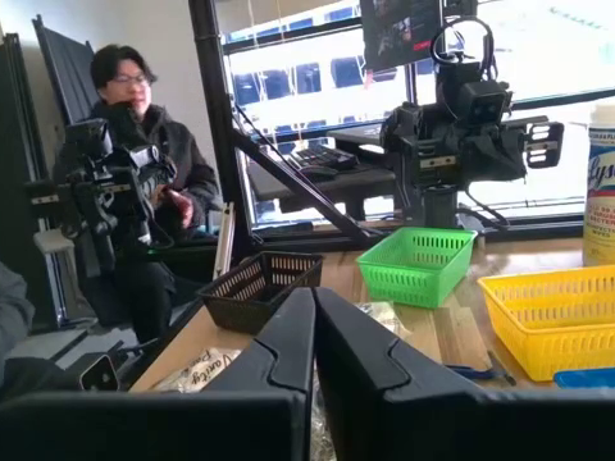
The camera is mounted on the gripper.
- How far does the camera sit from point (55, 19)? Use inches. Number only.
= 98.7
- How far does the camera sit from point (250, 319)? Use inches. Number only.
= 19.3
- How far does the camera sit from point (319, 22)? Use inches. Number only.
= 124.3
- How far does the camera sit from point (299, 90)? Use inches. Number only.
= 131.9
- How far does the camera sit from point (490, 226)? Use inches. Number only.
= 28.3
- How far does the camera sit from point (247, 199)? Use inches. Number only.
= 29.7
